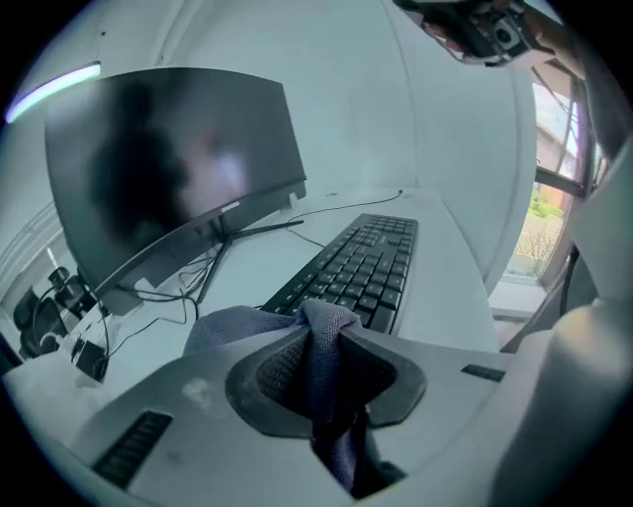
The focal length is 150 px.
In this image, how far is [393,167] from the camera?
63.8 centimetres

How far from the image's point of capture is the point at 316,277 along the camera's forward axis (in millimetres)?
187

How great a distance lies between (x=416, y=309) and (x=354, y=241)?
0.144 m

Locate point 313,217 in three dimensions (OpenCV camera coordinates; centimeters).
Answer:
(-1.9, -11.0, 46.8)

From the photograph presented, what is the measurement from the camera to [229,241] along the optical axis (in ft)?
1.224

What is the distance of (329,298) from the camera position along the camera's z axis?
0.155 meters

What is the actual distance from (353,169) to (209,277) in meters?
0.800

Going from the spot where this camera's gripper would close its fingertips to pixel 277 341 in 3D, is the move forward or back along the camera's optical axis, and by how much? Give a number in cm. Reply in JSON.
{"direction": "back", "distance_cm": 3.3}

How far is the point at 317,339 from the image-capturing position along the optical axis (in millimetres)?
91

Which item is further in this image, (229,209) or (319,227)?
(319,227)

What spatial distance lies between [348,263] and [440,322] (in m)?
0.130

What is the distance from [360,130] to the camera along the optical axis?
0.616 meters

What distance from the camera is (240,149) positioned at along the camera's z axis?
0.962ft

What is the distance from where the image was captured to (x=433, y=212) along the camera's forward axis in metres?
0.355

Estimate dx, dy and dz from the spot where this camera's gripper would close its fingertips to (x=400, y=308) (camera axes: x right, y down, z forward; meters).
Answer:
(0.075, 0.004, 0.026)

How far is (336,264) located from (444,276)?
0.155 m

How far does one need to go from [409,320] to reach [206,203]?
15.13 inches

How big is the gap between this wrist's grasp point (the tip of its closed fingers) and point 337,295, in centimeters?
5.0

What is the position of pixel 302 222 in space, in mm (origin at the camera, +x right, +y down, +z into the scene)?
(-50, -88, 439)

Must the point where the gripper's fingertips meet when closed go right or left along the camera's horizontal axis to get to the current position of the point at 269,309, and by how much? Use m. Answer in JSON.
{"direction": "left", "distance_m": 0.062}

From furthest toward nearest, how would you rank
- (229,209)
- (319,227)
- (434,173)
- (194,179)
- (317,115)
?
(317,115), (434,173), (319,227), (229,209), (194,179)

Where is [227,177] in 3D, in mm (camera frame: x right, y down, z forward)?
(-202, -165, 283)

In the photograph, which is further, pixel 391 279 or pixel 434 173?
pixel 434 173

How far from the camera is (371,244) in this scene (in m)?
0.234

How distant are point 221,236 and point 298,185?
16.23 inches

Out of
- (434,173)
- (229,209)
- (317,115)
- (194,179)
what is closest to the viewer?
(194,179)

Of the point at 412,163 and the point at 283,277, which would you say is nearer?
the point at 283,277
